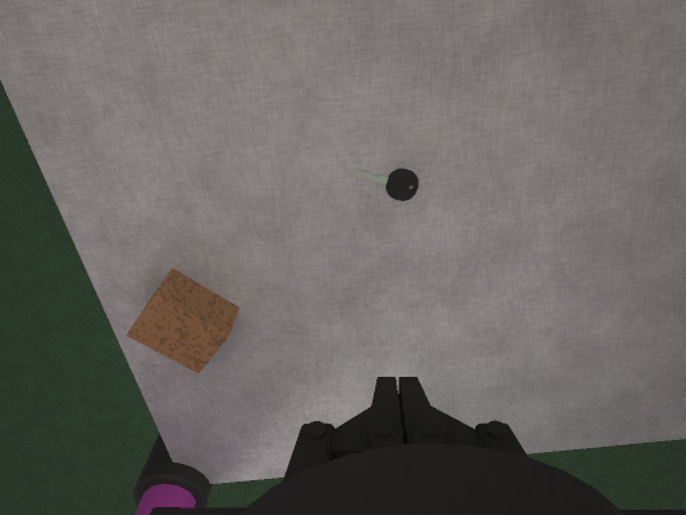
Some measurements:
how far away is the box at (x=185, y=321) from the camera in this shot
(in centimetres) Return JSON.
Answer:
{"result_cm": 37.9}
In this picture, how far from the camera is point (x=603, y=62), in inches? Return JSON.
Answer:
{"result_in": 13.1}
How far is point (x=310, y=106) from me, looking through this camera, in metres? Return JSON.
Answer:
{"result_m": 0.345}
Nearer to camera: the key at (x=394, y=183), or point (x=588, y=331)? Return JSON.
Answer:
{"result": "key at (x=394, y=183)"}
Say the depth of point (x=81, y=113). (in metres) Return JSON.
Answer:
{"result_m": 0.345}
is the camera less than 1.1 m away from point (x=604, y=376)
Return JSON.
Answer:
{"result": true}
